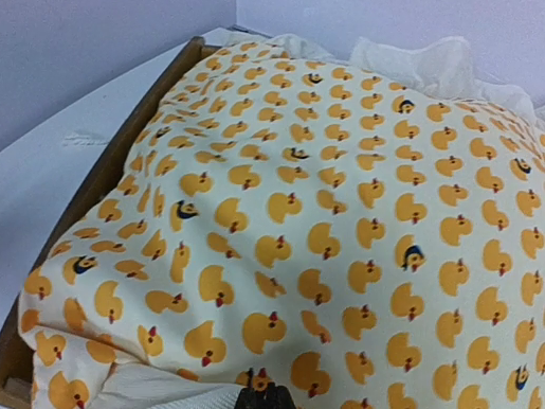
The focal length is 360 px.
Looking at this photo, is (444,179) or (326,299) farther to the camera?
(444,179)

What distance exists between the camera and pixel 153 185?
186 mm

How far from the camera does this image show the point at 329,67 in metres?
0.256

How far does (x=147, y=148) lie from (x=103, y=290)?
100 millimetres

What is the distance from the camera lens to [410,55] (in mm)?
369

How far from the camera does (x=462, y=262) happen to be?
0.493 ft

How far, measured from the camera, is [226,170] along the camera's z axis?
18.1 cm

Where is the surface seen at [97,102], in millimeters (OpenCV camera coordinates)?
(-246, -147, 463)

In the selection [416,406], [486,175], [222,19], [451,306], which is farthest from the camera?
[222,19]

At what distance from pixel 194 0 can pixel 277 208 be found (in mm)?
547

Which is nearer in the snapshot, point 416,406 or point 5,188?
point 416,406

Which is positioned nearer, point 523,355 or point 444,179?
point 523,355

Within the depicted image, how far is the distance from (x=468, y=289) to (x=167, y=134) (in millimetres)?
185

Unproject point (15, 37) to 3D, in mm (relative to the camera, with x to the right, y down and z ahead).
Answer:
(-320, -214, 345)

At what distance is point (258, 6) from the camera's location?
612 millimetres

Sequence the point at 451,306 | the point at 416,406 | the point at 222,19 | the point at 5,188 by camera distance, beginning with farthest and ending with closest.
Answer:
1. the point at 222,19
2. the point at 5,188
3. the point at 451,306
4. the point at 416,406

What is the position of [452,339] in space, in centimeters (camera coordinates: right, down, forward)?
(7.8, 5.7, 13.6)

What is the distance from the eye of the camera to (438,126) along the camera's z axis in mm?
197

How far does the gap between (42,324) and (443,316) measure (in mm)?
179

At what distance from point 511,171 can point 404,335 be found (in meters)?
0.109

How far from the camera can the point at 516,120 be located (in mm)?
237

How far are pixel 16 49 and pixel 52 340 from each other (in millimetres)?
415

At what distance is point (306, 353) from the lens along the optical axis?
0.133 meters
